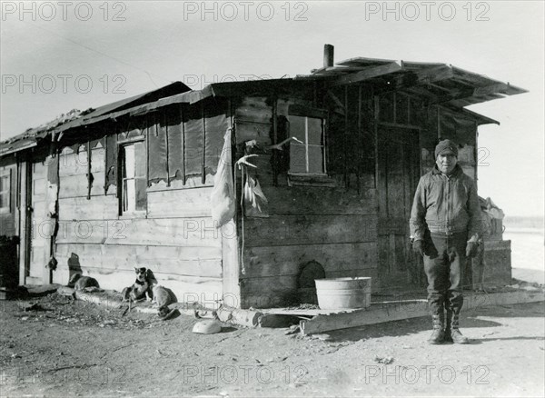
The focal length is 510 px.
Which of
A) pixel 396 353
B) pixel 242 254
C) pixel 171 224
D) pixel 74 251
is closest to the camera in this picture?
pixel 396 353

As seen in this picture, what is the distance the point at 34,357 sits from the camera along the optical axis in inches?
250

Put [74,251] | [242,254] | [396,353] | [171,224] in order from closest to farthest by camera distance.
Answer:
1. [396,353]
2. [242,254]
3. [171,224]
4. [74,251]

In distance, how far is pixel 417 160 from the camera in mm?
9977

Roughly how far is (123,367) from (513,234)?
133 feet

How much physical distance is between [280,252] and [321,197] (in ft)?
3.95

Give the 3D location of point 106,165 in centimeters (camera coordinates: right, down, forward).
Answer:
(-342, -68, 1055)

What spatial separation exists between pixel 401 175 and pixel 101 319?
239 inches

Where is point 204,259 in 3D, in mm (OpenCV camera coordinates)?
(-1100, 981, 8320)

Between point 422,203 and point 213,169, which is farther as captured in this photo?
point 213,169

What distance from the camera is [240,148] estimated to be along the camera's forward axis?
25.5 ft

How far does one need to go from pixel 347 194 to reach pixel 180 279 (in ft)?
10.6

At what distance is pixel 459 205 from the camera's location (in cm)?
607

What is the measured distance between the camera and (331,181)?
859 cm

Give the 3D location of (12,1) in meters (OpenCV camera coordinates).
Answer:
(-3.65, -2.77, 7.19)

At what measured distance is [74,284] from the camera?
11539 mm

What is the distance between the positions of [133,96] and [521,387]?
9.36 metres

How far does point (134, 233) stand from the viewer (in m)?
9.91

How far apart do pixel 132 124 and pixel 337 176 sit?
415 cm

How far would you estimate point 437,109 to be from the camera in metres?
10.4

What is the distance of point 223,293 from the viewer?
795 centimetres

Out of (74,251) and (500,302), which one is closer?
(500,302)

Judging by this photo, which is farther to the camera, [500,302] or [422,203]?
[500,302]
